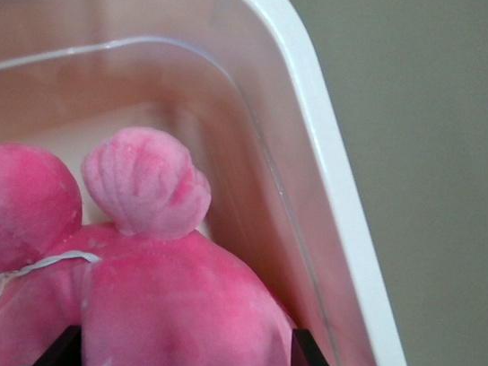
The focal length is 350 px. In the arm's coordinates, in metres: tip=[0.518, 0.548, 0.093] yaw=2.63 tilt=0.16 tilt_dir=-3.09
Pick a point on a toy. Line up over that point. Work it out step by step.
Toy: at (187, 335)
Spot straight below the gripper: (192, 337)
Offset right in the image ≈ -0.005 m
Offset up in the image ≈ 0.010 m
Image right, in the arm's axes = (cos(yaw), sin(yaw)) = (cos(2.63), sin(2.63)) = (-0.872, 0.490)
Image up, in the arm's axes = (-sin(yaw), cos(yaw)) = (-0.490, -0.872)
Move = offset right × image right + offset up × image up = -0.005 × (-0.872, 0.490) + 0.010 × (-0.490, -0.872) = (-0.001, -0.011) m
Goal = tip + move = (0.518, 0.548) + (-0.001, -0.011) = (0.517, 0.537) m
Length of the move = √((-0.001)² + (-0.011)²) = 0.011 m
Lined up to begin with (within 0.02 m)? 0.011 < 0.02, so yes
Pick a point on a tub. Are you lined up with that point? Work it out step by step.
Tub: at (53, 71)
Spot straight below the gripper: (192, 337)
Offset right in the image ≈ -0.069 m
Offset up in the image ≈ 0.133 m
Image right, in the arm's axes = (cos(yaw), sin(yaw)) = (cos(2.63), sin(2.63)) = (-0.872, 0.490)
Image up, in the arm's axes = (-sin(yaw), cos(yaw)) = (-0.490, -0.872)
Move = offset right × image right + offset up × image up = -0.069 × (-0.872, 0.490) + 0.133 × (-0.490, -0.872) = (-0.005, -0.150) m
Goal = tip + move = (0.518, 0.548) + (-0.005, -0.150) = (0.513, 0.398) m
Length of the move = √((-0.005)² + (-0.150)²) = 0.150 m
Lined up (within 0.02 m)? 0.150 ≥ 0.02, so no
